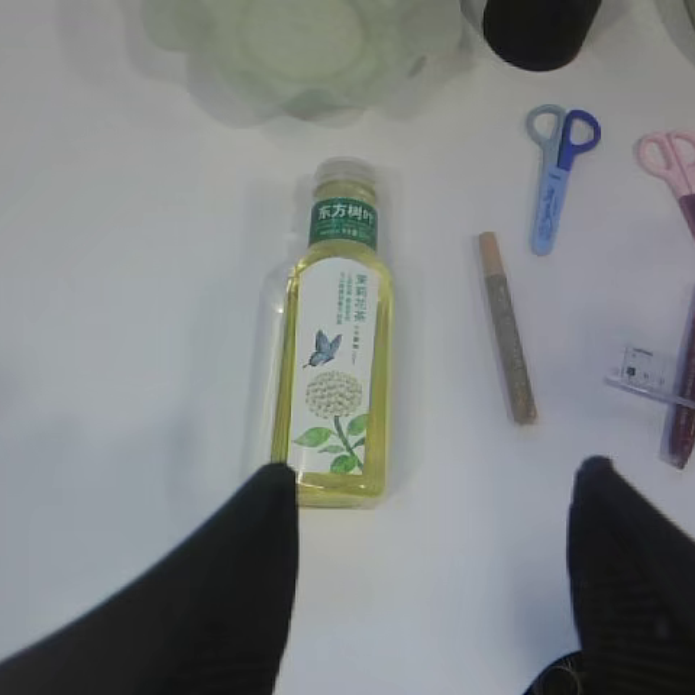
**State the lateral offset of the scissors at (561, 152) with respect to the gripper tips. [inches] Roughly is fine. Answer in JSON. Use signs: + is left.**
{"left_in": -4}

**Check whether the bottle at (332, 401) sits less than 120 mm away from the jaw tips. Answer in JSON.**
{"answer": false}

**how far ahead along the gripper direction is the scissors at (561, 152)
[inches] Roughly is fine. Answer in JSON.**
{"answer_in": 16}

